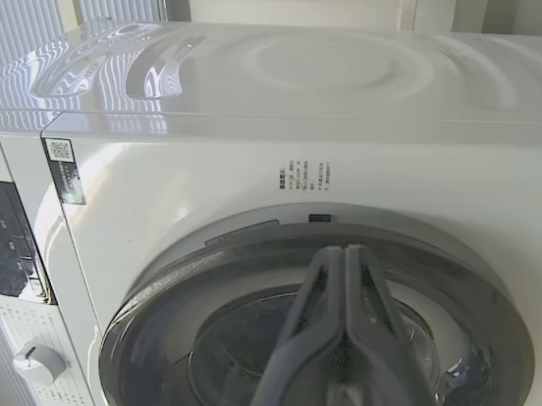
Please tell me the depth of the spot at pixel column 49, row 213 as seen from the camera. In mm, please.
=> 462 mm.
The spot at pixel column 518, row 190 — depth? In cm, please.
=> 39.8 cm.
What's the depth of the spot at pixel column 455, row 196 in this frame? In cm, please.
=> 41.0 cm.
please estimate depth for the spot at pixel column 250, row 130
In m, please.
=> 0.421 m.
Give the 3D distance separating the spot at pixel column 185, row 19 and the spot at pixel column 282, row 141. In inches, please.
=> 35.1 in.
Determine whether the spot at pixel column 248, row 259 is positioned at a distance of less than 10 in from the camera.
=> No.
